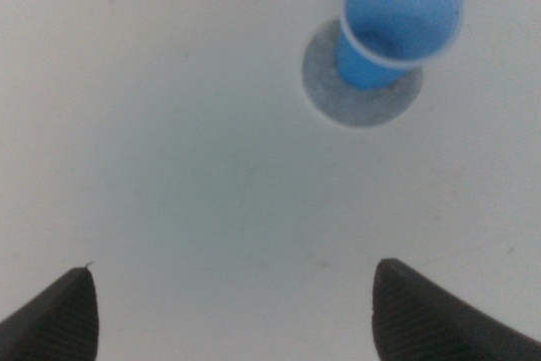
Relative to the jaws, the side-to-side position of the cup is 12 cm to the right.
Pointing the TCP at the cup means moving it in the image up.
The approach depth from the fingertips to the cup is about 24 cm.
